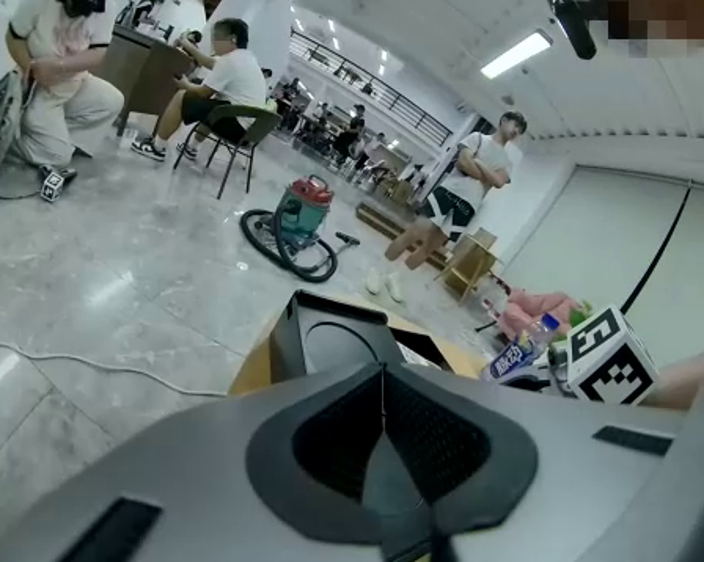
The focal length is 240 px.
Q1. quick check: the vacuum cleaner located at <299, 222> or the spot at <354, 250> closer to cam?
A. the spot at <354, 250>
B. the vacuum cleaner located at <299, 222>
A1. B.

